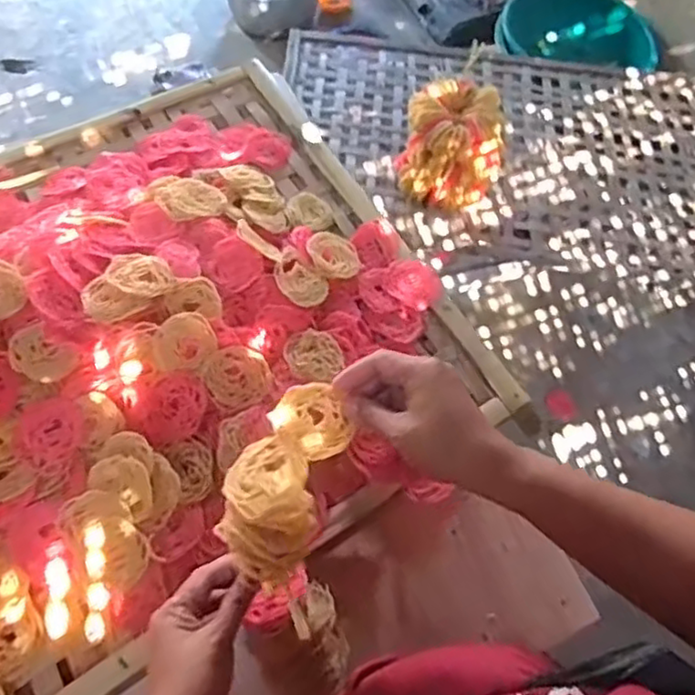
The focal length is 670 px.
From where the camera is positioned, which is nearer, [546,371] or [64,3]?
[546,371]

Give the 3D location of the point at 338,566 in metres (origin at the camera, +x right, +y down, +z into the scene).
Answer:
(-0.009, 0.199, 0.665)

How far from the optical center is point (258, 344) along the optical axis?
0.705m

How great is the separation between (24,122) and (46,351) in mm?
1517

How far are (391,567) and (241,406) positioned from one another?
0.210 metres

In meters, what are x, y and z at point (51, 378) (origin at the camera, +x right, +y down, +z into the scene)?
(-0.292, 0.026, 0.662)

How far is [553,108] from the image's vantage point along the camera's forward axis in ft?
5.039

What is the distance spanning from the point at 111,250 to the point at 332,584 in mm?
411

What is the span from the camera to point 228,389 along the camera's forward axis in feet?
2.232

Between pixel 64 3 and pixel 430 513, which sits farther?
pixel 64 3

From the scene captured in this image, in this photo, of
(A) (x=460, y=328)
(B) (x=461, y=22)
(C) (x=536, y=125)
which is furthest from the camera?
(B) (x=461, y=22)

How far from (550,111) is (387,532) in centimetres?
119.5

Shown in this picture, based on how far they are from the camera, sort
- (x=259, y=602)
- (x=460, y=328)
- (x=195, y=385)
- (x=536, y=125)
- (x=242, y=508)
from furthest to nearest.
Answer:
(x=536, y=125) > (x=460, y=328) > (x=195, y=385) > (x=259, y=602) > (x=242, y=508)

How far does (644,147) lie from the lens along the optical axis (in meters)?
1.499

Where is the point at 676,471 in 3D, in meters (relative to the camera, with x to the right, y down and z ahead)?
(0.720, 0.257, 1.539)

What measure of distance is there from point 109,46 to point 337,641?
200.3 cm

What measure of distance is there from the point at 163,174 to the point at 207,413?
0.331 metres

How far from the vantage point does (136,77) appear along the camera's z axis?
197.3 centimetres

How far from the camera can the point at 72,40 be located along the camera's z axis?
6.635 ft

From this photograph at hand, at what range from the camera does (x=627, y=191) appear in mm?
1456

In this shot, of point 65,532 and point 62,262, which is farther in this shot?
point 62,262

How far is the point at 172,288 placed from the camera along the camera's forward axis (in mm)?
694

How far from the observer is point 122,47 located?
201.1 centimetres
